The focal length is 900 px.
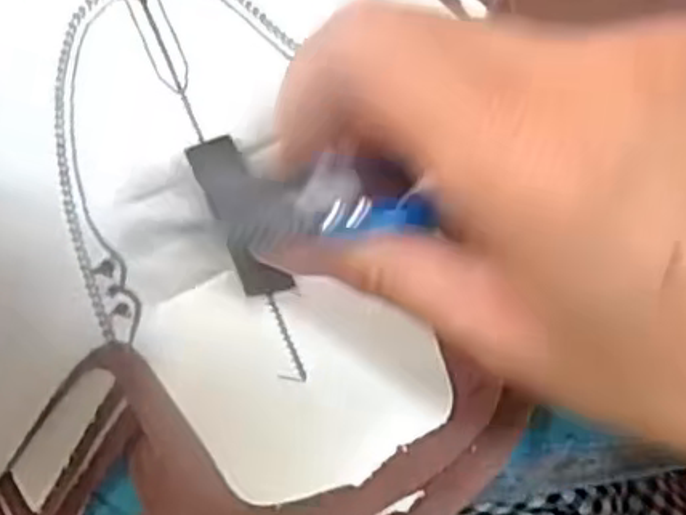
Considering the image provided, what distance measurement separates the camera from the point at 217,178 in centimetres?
23.4

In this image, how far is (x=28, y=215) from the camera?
23.1 centimetres

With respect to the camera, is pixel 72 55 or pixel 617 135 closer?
pixel 617 135

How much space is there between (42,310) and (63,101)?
0.054 meters

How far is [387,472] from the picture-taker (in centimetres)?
23.5

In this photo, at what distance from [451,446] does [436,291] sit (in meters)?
0.072

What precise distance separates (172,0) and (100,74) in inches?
1.07

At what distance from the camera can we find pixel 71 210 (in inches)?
9.11

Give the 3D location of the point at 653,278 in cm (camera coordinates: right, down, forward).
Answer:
(5.2, 0.3, 15.2)

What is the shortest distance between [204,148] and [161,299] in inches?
1.59

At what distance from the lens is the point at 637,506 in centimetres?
38.5

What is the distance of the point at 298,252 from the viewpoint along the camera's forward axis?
0.613ft

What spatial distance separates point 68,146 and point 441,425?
120mm

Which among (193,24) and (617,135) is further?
(193,24)

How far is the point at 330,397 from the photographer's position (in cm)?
23.4

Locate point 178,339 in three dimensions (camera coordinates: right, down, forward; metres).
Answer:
(-0.042, 0.021, 0.232)

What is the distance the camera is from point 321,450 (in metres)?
0.234

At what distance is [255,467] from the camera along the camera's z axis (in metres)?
0.235

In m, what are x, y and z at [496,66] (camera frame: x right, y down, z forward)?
(0.027, -0.034, 0.160)
